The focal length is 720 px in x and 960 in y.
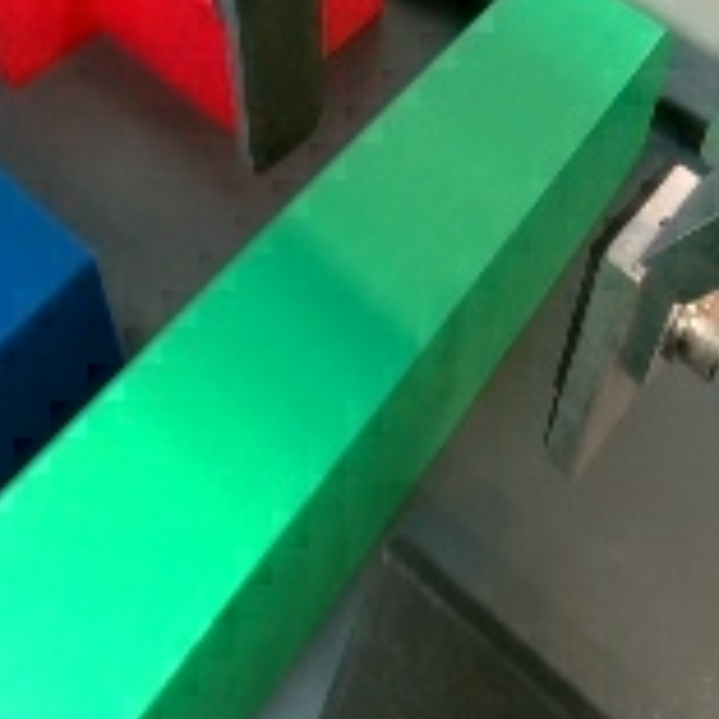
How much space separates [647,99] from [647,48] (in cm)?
1.8

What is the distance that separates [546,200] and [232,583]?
0.291ft

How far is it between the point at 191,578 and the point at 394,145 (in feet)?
0.270

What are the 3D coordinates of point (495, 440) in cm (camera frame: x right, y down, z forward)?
(3.1, 1.4, 16.3)

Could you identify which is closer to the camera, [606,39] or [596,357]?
[596,357]

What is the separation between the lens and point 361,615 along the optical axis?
0.360 feet

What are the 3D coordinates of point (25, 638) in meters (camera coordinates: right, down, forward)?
(-0.047, 0.030, 0.101)

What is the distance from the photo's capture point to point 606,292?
114 millimetres

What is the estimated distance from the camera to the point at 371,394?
12.3 cm

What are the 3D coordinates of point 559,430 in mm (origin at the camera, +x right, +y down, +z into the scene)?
(38, 10, 135)

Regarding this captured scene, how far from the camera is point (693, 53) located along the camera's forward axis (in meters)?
0.207

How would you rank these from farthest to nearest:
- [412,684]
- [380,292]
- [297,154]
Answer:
[297,154], [380,292], [412,684]

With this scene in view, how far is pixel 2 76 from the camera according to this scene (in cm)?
22.4

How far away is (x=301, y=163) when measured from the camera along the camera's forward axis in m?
0.207

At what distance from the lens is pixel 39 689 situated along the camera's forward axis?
0.321 feet

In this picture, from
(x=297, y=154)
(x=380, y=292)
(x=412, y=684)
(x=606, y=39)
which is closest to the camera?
(x=412, y=684)

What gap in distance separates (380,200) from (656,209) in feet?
0.179

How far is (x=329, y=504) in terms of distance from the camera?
121 millimetres

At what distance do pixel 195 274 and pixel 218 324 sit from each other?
0.060 m

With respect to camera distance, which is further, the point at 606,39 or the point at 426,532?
the point at 606,39

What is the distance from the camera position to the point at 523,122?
0.159 meters

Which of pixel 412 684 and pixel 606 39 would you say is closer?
pixel 412 684

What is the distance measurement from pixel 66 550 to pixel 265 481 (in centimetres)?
3.1
